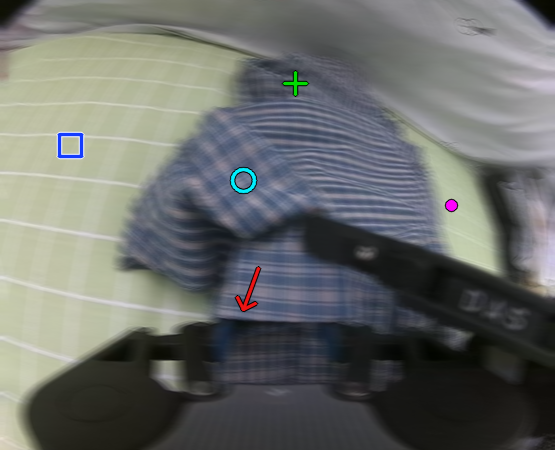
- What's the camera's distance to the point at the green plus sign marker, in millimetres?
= 233
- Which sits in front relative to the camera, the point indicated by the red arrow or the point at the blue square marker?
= point indicated by the red arrow
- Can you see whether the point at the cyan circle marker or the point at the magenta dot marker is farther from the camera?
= point at the magenta dot marker
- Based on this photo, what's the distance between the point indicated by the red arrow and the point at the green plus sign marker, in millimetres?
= 237
